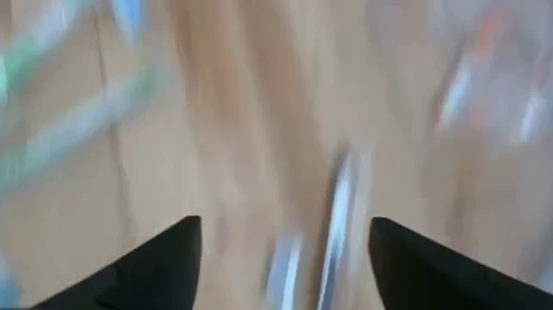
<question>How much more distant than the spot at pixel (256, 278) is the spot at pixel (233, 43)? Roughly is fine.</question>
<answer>approx. 33 mm</answer>
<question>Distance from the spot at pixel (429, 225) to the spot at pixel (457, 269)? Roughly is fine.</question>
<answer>approx. 213 mm</answer>
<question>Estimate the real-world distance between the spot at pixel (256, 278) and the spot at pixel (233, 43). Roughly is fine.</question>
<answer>approx. 148 mm</answer>
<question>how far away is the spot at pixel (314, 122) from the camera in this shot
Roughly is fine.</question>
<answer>approx. 261 mm</answer>
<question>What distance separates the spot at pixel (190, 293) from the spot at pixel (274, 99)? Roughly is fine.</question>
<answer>approx. 177 mm</answer>
